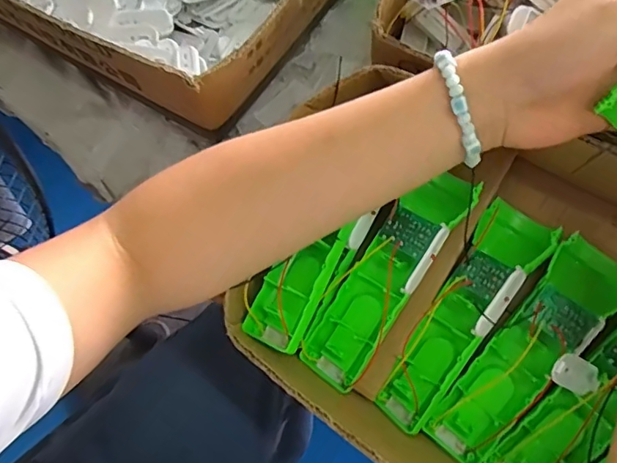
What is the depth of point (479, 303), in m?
0.321
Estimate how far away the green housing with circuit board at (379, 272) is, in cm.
34.7
